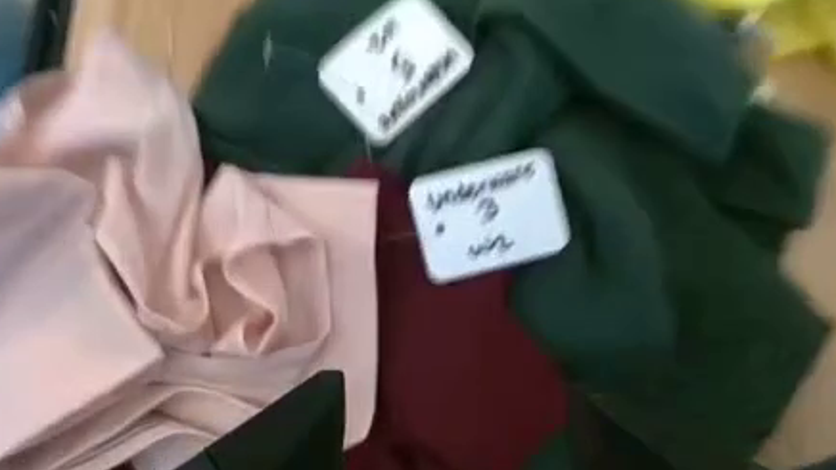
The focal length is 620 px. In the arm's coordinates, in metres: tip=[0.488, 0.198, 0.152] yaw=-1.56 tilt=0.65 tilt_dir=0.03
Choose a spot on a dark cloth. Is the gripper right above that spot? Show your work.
Dark cloth: pixel (470, 407)
Where the gripper would land: (435, 455)
Gap right in the image ~ 0.012 m
Gap up in the image ~ 0.016 m
Image right, in the arm's axes = (cos(yaw), sin(yaw)) = (cos(-1.56), sin(-1.56)) = (0.011, -1.000)
Image up, in the arm's axes = (-sin(yaw), cos(yaw)) = (1.000, 0.011)
Move = gap right * image right + gap up * image up = 0.012 * (0.011, -1.000) + 0.016 * (1.000, 0.011) = (0.016, -0.012) m
Target = tip + move = (0.488, 0.198) + (0.016, -0.012) = (0.504, 0.186) m
Distance to move = sqrt(0.016**2 + (-0.012)**2) = 0.02000 m
Lined up (within 0.02 m)? 0.02000 >= 0.02, so no
